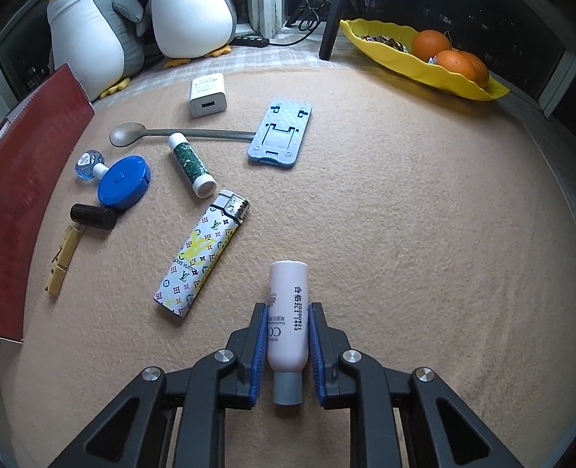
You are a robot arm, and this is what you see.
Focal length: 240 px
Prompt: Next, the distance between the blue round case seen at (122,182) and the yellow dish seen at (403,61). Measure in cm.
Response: 32.0

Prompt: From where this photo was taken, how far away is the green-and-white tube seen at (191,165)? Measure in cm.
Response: 15.6

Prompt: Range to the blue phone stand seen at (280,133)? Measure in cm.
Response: 18.1

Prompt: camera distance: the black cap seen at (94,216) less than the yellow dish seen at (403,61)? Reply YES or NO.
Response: YES

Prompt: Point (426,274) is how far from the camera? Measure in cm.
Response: 13.8

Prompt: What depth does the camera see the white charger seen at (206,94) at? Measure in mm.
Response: 186

